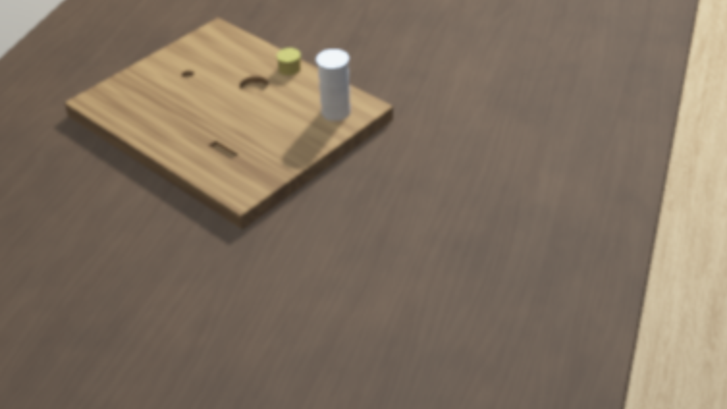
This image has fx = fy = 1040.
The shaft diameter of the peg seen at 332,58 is 2.1 cm.
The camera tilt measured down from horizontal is 43°.
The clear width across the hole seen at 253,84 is 2.2 cm.
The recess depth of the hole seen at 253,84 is 0.6 cm.
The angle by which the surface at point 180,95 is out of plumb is 90°.
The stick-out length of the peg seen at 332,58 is 4.6 cm.
